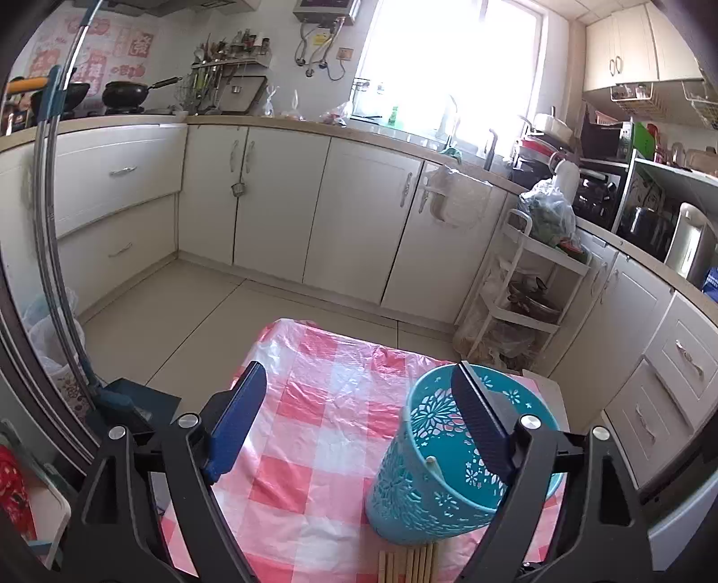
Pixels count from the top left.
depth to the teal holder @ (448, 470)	23.3 cm.
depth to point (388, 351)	44.3 cm.
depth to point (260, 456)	23.9 cm.
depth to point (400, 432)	15.5 cm.
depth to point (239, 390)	9.1 cm.
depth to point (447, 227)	106.2 cm.
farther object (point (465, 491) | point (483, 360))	Point (483, 360).
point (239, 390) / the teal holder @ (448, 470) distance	24.9 cm.
